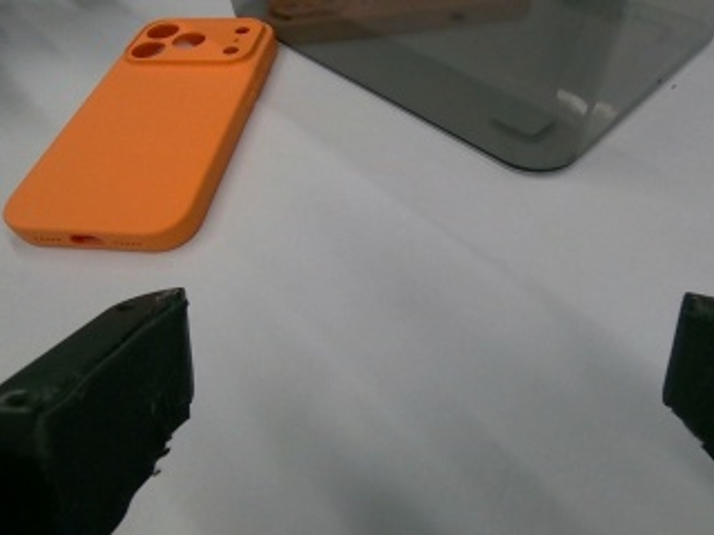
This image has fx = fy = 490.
depth of pixel [525, 377]
Roughly is fine. -> Approximately 14cm.
depth of pixel [119, 90]
Roughly is fine. -> Approximately 23cm.
depth of pixel [547, 177]
Roughly is fine. -> Approximately 19cm.
depth of pixel [666, 348]
Roughly is fine. -> Approximately 14cm.
depth of pixel [79, 117]
Roughly is fine. -> Approximately 22cm.
depth of pixel [594, 264]
Roughly is fine. -> Approximately 16cm.
What's the range from the camera to pixel [489, 308]? Roughly is fine. -> Approximately 15cm.
Based on this photo, what's the distance between pixel [119, 90] and pixel [489, 308]? Roughly is fine. -> Approximately 20cm.
